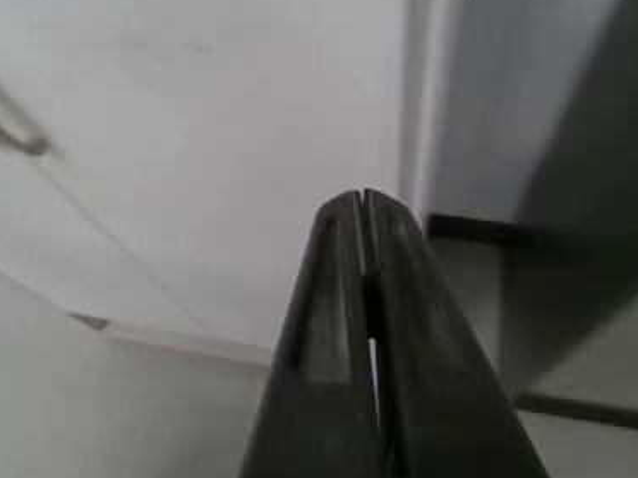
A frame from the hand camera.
**Question:** Tell me which of the surface at <275, 93> and the surface at <541, 403> is more distant from the lens.
**Answer:** The surface at <541, 403>.

**Question:** does the camera sit more than 1 m from the surface at <234, 172>
**Answer:** Nope.

**Question:** distance camera the surface at <100, 324>
Round it.
**Answer:** Around 1.06 m.

**Question:** Guess how far the surface at <165, 410> is from the lens. Round it.
**Answer:** Around 1.00 m.

**Question:** I'd like to know the distance between the surface at <234, 172> and the surface at <124, 417>. Round it.
**Answer:** Around 0.74 m.

**Question:** Depth reading at the surface at <124, 417>? Round it.
**Answer:** Around 1.01 m.

**Question:** What's the depth of the surface at <215, 384> in this frame? Round it.
**Answer:** Around 1.00 m.

